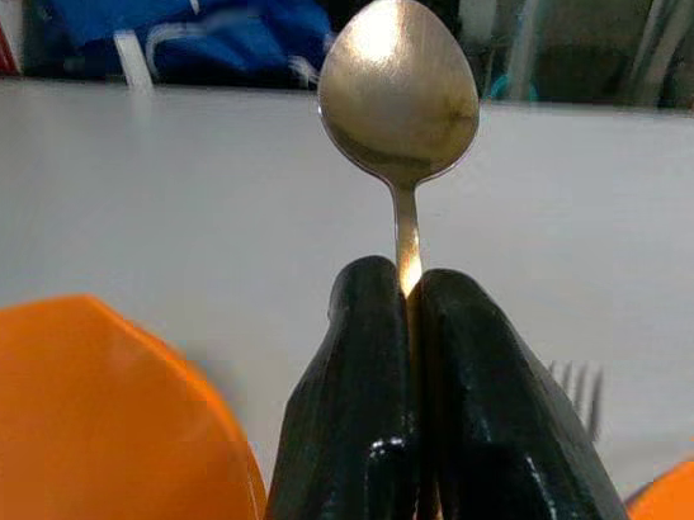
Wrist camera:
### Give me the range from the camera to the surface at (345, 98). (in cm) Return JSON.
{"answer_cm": 12.9}

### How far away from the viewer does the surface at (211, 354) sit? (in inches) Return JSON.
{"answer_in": 9.6}

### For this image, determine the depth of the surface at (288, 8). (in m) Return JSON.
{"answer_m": 0.652}

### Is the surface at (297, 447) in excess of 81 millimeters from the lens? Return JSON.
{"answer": false}

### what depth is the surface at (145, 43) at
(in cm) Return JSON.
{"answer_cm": 62.1}

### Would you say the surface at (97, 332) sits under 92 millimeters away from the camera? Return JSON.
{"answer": false}

